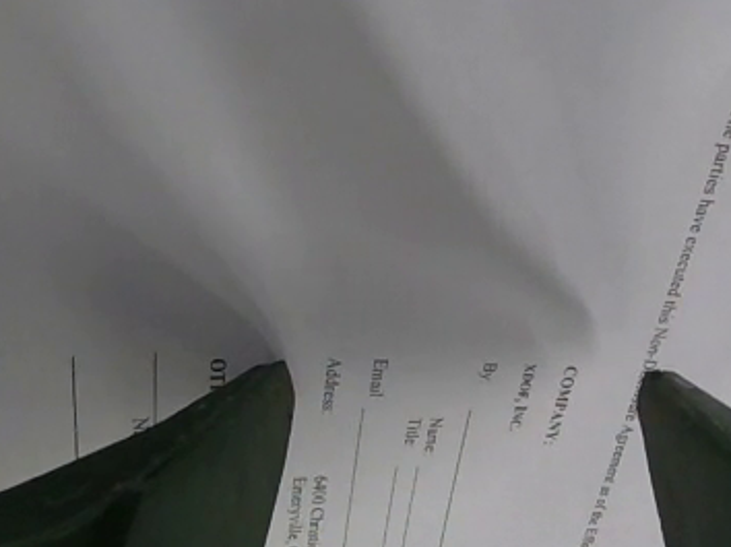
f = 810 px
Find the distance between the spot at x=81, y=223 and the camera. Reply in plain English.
I'd say 13.8 cm.

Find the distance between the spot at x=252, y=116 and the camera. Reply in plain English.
I'd say 13.5 cm.

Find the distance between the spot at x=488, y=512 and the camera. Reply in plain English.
I'd say 17.7 cm.

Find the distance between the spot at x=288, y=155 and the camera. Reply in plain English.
I'd say 13.9 cm.

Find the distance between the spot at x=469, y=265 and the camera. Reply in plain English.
I'd say 14.4 cm.

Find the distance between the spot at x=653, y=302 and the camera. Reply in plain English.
I'd say 15.2 cm.

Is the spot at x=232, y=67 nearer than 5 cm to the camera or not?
No

